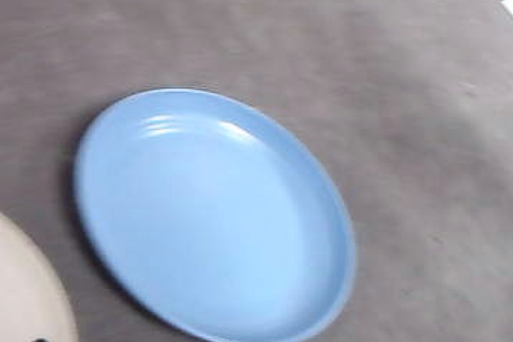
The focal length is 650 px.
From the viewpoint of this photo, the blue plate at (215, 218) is 44.8 centimeters away.
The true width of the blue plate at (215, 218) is 20.1 centimeters.
